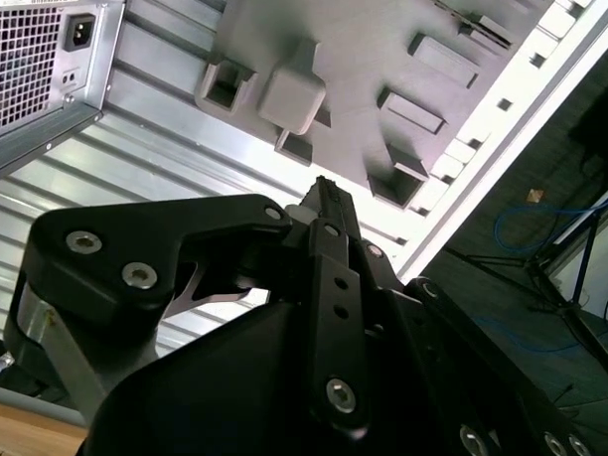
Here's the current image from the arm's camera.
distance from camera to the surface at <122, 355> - 2.9 inches
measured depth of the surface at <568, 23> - 11.9 inches
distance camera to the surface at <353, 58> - 12.3 inches
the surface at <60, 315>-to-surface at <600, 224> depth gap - 44.9 inches
